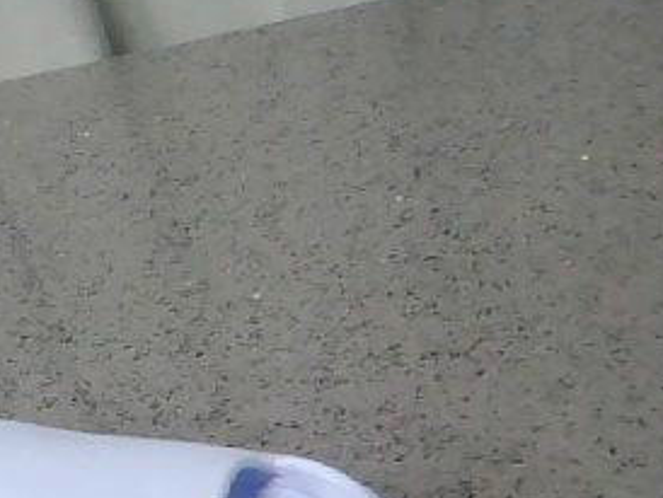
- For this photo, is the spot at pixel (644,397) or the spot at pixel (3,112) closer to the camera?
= spot at pixel (644,397)
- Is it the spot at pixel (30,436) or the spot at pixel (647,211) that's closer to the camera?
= spot at pixel (30,436)
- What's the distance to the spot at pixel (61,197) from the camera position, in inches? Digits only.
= 21.8
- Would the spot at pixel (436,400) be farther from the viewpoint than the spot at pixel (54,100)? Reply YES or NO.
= NO
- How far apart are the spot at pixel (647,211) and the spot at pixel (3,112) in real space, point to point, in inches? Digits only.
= 14.5
